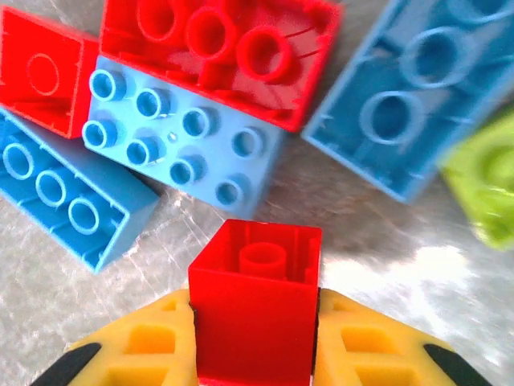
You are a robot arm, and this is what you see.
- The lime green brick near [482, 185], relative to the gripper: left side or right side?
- Right.
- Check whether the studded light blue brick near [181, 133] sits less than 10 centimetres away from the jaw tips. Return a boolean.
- True
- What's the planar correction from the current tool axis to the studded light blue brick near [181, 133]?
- Left by 2.5 centimetres, up by 4.6 centimetres.
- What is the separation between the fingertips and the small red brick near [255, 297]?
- 2.6 centimetres.
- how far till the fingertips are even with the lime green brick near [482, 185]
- 1.0 centimetres.
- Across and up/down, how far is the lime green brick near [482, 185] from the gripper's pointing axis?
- Right by 6.2 centimetres, up by 3.6 centimetres.
